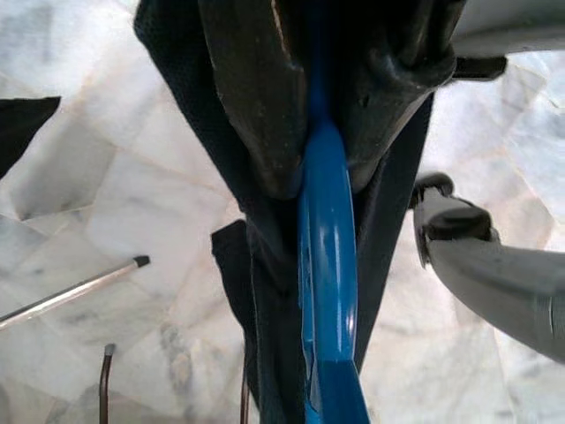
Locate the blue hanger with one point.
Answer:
(329, 291)

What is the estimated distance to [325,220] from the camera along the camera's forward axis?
66 mm

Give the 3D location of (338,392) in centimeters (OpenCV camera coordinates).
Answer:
(1.0, 3.3, 6.4)

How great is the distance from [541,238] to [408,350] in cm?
43.9

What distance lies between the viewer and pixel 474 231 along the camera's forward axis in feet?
1.358

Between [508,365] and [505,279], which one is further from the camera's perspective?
[508,365]

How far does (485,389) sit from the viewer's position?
0.984m

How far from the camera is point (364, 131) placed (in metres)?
0.067

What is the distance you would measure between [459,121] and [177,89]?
81.7cm

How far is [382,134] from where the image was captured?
0.067m

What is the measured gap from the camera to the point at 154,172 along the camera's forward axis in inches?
33.76

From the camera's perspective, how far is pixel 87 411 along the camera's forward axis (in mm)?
1102

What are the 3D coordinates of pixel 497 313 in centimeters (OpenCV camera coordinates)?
(19.8, 9.0, 31.9)

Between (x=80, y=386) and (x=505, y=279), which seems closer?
(x=505, y=279)

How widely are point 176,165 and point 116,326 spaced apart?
1.703ft

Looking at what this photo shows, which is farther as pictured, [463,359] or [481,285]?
[463,359]

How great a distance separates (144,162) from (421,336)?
85.7cm

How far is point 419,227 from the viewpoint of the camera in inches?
19.84
